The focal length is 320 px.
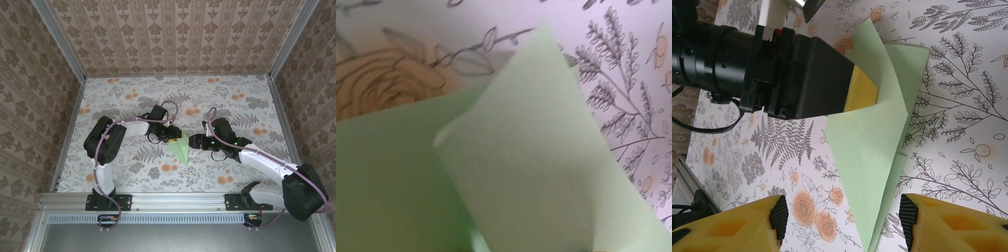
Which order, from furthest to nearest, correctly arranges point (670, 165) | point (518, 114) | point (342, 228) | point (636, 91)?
point (670, 165)
point (636, 91)
point (518, 114)
point (342, 228)

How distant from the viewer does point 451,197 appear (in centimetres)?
8.4

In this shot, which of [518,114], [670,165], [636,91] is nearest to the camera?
[518,114]

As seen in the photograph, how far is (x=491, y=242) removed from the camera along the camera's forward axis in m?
0.092

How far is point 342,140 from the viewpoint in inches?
2.53

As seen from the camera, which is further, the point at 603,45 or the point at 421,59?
the point at 603,45

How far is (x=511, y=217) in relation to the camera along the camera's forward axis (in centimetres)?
9.3

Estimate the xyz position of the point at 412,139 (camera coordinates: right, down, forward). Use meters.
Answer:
(-0.021, 0.003, 0.073)

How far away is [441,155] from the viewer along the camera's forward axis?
7.9cm

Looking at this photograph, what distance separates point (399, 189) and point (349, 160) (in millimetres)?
13

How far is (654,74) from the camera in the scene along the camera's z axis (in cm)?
14.1

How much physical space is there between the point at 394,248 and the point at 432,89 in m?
0.039

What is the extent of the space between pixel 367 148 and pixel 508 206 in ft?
0.139

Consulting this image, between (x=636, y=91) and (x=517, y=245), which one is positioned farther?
(x=636, y=91)

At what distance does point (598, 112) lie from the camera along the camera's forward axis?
119mm

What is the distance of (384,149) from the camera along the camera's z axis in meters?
0.070

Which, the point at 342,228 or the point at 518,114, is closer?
the point at 342,228

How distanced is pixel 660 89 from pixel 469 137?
0.351 feet

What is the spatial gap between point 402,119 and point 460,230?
35 millimetres

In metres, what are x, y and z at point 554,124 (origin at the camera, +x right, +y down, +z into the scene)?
(0.016, 0.000, 0.099)

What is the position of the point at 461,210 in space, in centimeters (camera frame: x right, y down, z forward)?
(-1.1, 2.3, 8.7)

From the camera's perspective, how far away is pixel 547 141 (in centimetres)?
9.7
